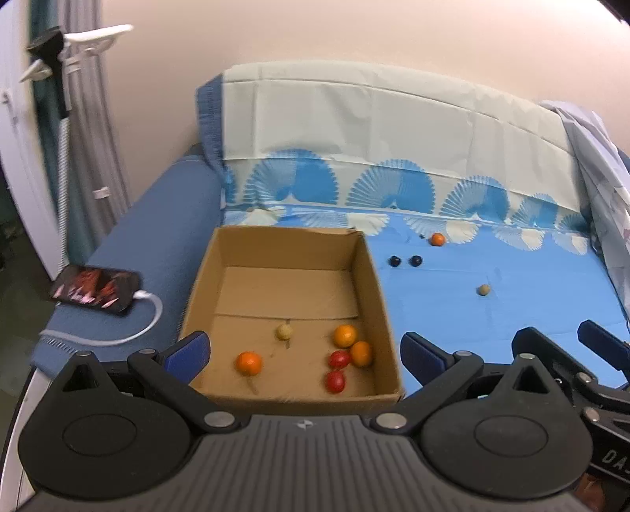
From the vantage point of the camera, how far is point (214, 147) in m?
0.730

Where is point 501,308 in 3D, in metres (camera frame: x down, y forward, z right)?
(0.103, 0.565, 0.449)

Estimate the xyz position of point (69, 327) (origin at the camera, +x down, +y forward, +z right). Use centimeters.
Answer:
(8.8, 29.4, -32.4)

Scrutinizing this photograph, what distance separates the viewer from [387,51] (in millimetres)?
700

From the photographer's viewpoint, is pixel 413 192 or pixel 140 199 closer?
pixel 140 199

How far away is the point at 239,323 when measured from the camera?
498 mm

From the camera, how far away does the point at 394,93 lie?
0.668 metres

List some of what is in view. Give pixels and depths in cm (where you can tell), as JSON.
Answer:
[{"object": "phone", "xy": [96, 290], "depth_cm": 34.1}, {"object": "blue patterned sheet", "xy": [492, 327], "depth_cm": 52.6}, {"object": "open cardboard box", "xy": [366, 268], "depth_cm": 51.5}, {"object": "crumpled cloth", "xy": [598, 158]}, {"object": "orange fruit", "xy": [437, 239], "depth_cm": 71.9}, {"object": "tan fruit", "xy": [483, 290], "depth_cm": 59.6}]

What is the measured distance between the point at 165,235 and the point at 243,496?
0.530 metres

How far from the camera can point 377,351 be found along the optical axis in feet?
1.364

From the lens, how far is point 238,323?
497mm

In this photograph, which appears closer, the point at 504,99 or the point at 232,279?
the point at 232,279

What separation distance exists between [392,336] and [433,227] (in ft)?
1.735

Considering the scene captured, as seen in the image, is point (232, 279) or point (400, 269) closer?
point (232, 279)

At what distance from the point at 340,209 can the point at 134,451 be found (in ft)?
2.653

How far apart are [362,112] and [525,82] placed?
689 mm

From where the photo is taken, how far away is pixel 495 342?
497 mm

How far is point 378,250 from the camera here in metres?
0.711
